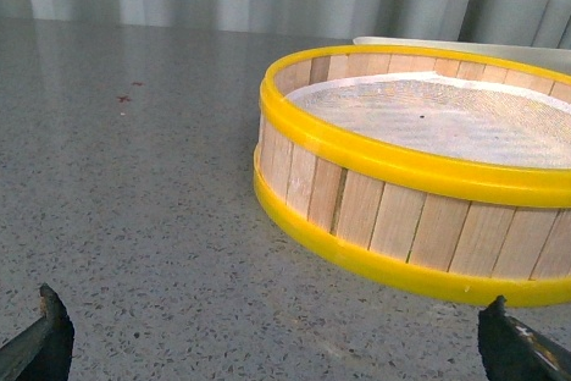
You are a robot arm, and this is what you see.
Operator: How far is it from the fingertips to the basket at column 432, row 224?
Robot: Distance from the claw tips to the basket at column 432, row 224 is estimated at 133 millimetres.
